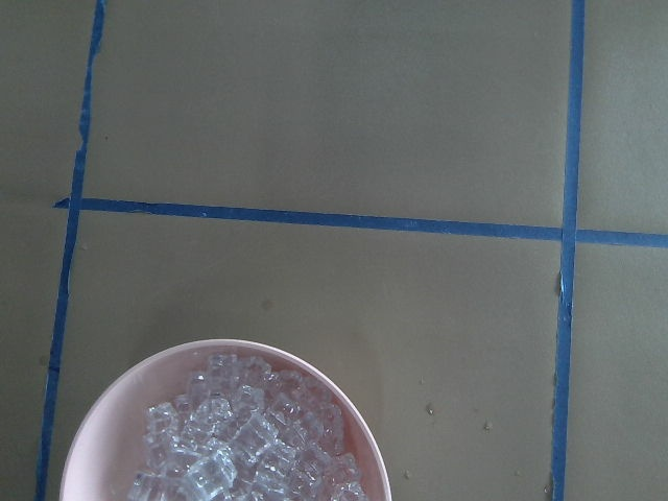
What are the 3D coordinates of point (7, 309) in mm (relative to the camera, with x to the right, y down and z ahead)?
(-278, 51, 409)

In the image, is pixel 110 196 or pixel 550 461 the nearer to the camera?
pixel 550 461

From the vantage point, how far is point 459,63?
39.4 cm

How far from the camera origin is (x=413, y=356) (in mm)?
378

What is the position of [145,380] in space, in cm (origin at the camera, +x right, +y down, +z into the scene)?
(-12.5, 8.7, 31.9)

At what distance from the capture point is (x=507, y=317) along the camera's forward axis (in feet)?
1.231

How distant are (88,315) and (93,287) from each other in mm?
24

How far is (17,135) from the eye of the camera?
16.58 inches

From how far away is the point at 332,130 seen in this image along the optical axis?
39.8 cm

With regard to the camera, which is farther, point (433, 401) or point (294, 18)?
point (294, 18)

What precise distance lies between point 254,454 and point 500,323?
0.679 feet

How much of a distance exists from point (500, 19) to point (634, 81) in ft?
0.383

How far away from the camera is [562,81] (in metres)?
0.386

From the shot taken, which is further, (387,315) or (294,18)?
(294,18)

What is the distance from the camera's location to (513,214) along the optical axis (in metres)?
0.381

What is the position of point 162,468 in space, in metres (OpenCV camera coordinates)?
(-0.123, 0.156, 0.343)

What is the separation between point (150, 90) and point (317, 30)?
15.1 centimetres

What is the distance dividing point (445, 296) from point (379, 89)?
6.99 inches

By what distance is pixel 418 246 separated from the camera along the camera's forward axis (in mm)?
385

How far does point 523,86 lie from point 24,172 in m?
0.427

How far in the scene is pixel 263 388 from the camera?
34.0 cm
